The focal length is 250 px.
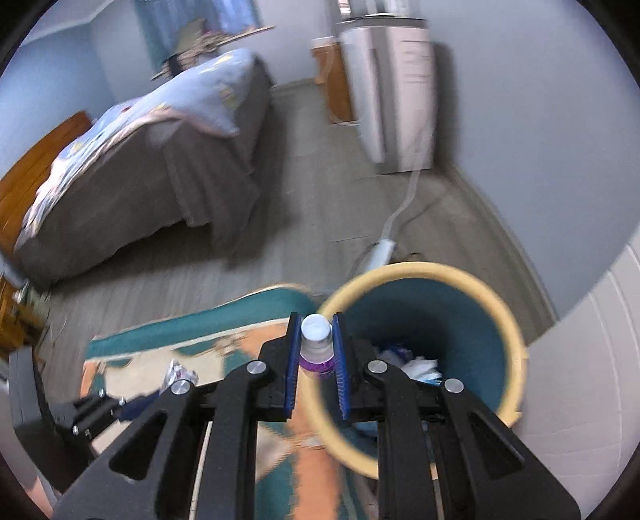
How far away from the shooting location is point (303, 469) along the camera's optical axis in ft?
0.640

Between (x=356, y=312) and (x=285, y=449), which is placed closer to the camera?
(x=285, y=449)

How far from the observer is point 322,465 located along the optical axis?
7.83 inches

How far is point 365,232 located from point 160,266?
2.538 feet

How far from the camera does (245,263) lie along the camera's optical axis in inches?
29.18

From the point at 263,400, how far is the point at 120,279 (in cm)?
116.5

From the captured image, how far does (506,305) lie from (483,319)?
0.338m

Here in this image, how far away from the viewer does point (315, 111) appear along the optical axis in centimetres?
156.1

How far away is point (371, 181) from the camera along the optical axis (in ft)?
2.873

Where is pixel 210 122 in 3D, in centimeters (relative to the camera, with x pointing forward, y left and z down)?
(57.4, 30.5, -39.8)

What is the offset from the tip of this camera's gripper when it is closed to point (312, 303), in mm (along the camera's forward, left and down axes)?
(244, 8, 26)

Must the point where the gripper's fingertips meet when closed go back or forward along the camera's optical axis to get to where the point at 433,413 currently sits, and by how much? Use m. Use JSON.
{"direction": "back", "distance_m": 0.066}

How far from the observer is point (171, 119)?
1.669 feet

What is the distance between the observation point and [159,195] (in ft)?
2.048

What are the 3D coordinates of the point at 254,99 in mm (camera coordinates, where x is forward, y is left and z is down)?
(1166, 362, -938)

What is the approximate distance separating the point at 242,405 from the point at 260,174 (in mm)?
1140

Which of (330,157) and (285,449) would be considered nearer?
(285,449)

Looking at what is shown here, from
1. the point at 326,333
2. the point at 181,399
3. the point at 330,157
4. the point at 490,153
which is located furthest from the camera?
the point at 330,157

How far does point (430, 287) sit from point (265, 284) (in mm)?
477

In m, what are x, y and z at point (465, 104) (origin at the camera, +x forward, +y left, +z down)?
(0.543, -0.461, -0.490)

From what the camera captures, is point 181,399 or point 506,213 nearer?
point 181,399

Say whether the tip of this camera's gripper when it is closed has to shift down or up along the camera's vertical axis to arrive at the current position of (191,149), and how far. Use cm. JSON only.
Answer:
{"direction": "up", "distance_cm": 34.1}

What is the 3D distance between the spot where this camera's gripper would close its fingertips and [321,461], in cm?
19.5

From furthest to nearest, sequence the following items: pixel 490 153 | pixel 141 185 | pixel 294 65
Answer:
1. pixel 294 65
2. pixel 141 185
3. pixel 490 153

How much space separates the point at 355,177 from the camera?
0.913m

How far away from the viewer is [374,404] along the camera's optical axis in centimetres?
6.6

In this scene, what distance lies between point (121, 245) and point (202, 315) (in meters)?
0.776
